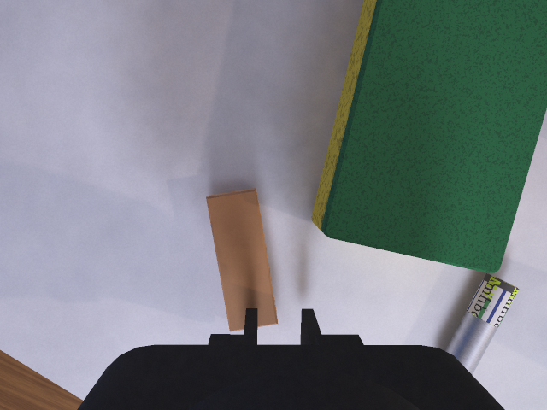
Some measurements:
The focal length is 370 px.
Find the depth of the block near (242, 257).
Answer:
approximately 6 inches
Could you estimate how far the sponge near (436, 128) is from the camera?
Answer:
approximately 5 inches
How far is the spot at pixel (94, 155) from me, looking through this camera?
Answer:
approximately 7 inches
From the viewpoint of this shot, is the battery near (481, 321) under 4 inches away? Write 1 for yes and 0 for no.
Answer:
0
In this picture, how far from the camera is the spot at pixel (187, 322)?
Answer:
approximately 7 inches
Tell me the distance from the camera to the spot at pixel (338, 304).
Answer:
approximately 7 inches
